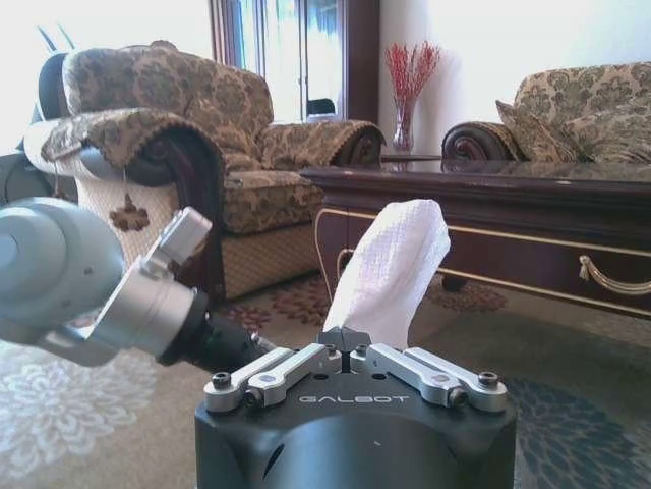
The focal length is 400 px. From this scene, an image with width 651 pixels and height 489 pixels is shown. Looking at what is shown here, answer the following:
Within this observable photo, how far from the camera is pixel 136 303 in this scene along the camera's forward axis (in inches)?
12.23

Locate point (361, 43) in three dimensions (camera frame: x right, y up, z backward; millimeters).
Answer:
(311, 1538, -2991)

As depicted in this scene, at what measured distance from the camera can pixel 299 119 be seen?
332.1cm

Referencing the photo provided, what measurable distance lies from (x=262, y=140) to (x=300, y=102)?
143.8cm

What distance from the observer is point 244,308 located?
57.20 inches

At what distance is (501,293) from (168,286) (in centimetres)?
148.7

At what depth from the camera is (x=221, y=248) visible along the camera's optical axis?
134.9 centimetres

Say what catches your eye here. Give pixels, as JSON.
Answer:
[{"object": "scrap", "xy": [389, 269]}]

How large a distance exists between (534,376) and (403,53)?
2.474m

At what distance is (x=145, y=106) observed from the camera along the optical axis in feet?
5.385

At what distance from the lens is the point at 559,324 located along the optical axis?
1.289m

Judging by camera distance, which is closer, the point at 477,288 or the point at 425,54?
the point at 477,288

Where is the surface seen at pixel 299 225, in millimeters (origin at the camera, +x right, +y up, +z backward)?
(-83, 87, -1600)

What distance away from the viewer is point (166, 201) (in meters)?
1.198

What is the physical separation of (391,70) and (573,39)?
1.124 m

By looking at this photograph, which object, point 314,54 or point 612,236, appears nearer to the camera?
point 612,236

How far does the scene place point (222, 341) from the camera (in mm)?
346

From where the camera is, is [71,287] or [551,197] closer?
[71,287]
